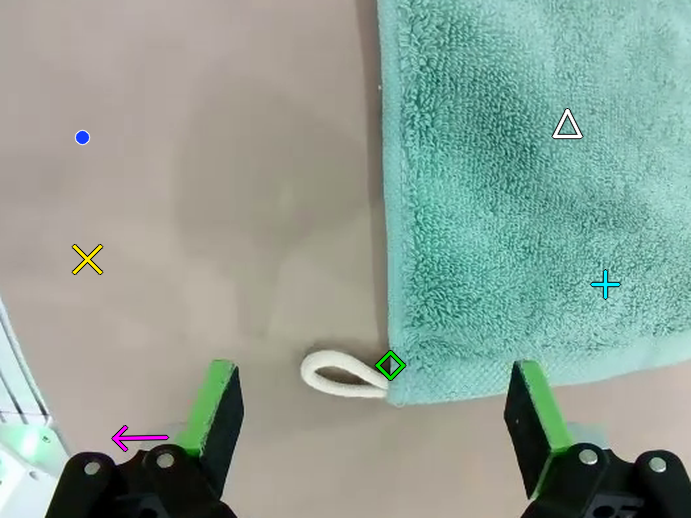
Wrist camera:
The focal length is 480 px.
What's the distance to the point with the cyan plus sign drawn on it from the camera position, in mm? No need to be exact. 162mm
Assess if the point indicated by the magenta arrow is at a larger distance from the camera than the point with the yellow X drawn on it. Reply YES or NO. YES
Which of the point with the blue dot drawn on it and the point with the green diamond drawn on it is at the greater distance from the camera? the point with the green diamond drawn on it
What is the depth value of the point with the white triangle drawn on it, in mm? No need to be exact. 136mm
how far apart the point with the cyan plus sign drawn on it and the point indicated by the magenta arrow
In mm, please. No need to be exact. 210mm
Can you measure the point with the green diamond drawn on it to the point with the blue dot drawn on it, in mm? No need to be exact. 129mm
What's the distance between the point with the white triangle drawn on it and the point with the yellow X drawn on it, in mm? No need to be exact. 164mm
